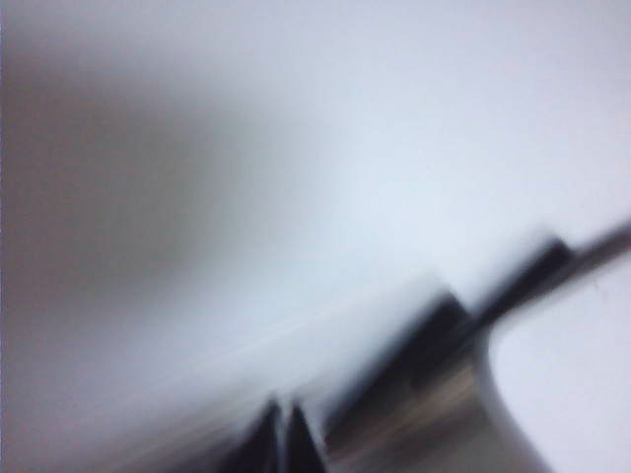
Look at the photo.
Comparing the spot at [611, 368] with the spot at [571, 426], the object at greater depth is the spot at [611, 368].
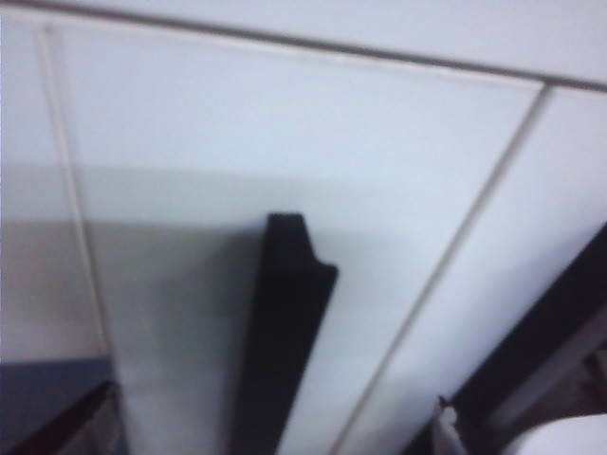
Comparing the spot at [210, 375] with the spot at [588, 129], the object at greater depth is the spot at [210, 375].
